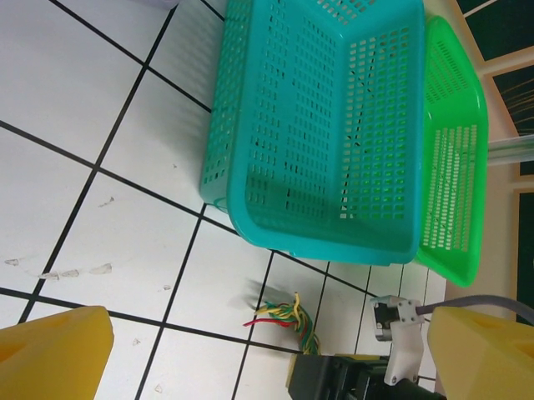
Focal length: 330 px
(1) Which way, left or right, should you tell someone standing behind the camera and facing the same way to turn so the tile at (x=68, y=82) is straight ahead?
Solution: left
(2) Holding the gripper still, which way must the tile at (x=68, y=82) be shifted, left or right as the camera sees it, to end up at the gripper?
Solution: right
